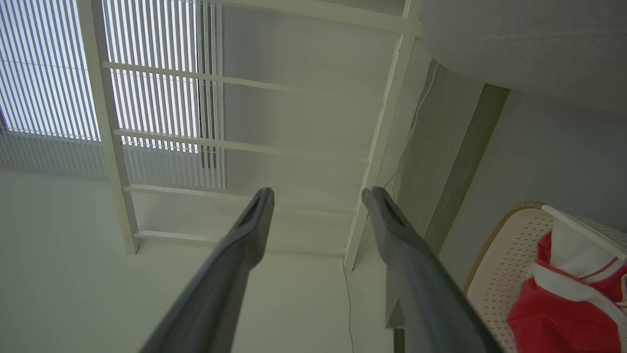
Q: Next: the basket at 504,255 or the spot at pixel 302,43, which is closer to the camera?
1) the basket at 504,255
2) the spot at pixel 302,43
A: 1)
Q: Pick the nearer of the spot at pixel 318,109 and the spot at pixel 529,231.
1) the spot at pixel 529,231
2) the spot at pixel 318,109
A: 1)
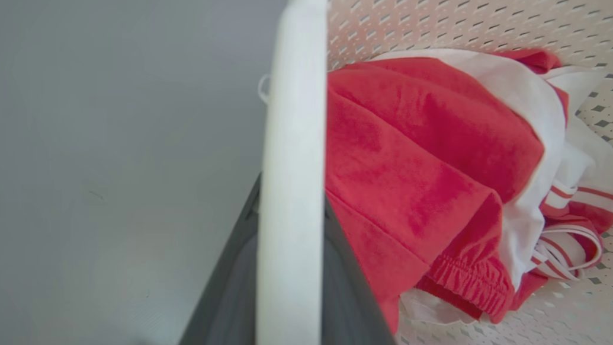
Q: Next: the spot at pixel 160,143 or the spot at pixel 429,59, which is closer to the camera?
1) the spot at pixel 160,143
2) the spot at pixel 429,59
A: 2)
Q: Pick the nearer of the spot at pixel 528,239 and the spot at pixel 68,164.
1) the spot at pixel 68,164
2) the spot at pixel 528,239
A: 2)
